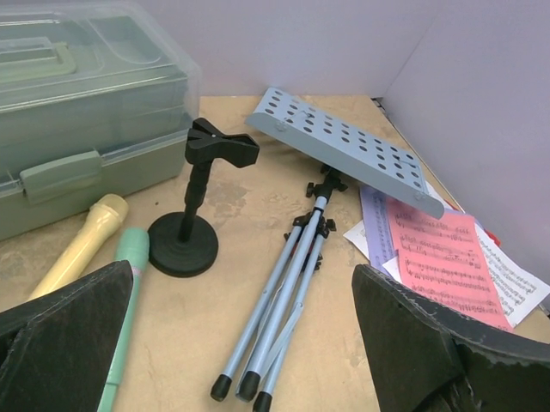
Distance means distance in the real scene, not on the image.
how far between the spot at pixel (x=97, y=27) and the spot at pixel (x=548, y=218)
Tell me briefly.
approx 0.860 m
What's the distance from my viewpoint to the spot at pixel (x=548, y=218)? Tell me briefly.
Somewhere near 0.749 m.
Estimate the camera's range to the spot at pixel (x=533, y=324). Tell me briefly.
Somewhere near 0.702 m.
What's the straight distance from the spot at pixel (x=433, y=200) over to the spot at pixel (x=317, y=127)? Tell me briefly.
About 0.275 m.
